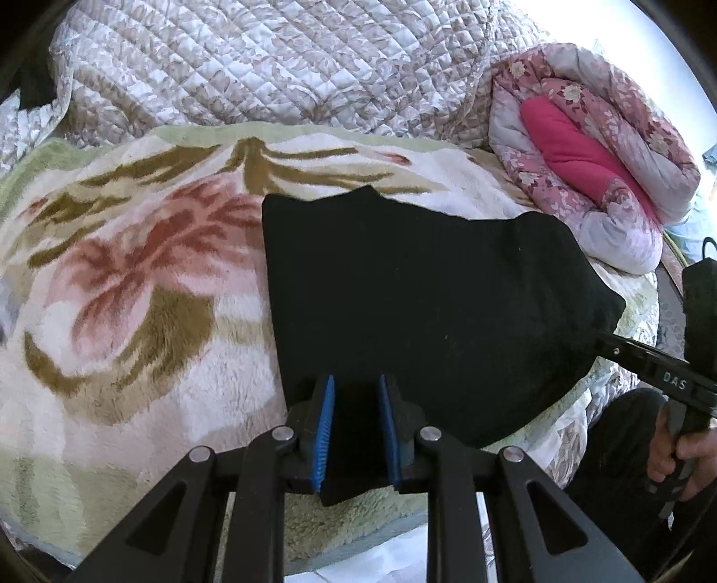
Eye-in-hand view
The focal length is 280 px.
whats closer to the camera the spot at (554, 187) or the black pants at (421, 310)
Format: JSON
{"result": "black pants at (421, 310)"}
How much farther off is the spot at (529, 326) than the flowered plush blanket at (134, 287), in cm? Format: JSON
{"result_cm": 3.8}
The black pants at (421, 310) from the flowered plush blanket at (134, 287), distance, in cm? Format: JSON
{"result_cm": 19.9}
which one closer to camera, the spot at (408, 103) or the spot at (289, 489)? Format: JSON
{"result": "spot at (289, 489)"}
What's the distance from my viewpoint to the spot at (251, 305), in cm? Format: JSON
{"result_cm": 15.8}
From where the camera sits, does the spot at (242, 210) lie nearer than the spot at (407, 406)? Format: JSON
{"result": false}
